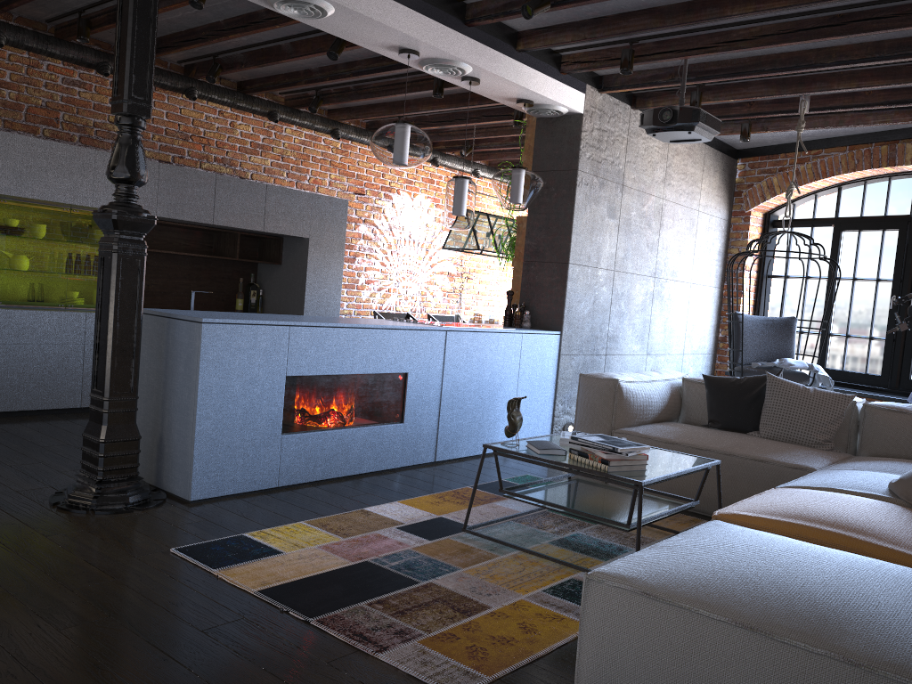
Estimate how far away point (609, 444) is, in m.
3.222
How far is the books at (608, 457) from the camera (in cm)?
323.0
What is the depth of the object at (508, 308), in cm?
589.6
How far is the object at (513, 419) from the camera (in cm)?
343.8
